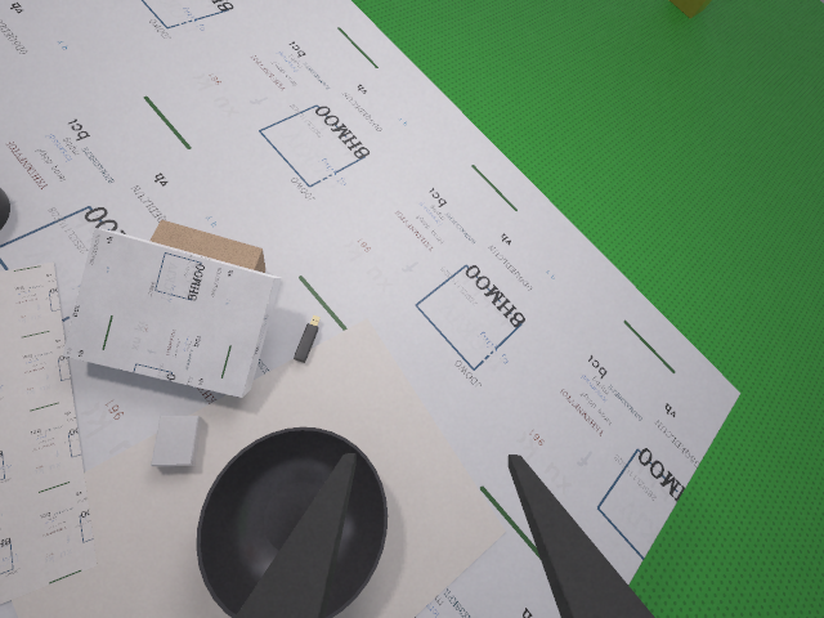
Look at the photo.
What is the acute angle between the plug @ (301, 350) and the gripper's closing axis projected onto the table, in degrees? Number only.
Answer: 75
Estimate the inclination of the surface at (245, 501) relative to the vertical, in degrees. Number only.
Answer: 52
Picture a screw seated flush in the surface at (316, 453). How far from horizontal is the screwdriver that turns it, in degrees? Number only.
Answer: 43
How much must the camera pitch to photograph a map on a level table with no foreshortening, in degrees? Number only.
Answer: 26
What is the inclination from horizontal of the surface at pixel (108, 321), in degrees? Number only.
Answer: 27
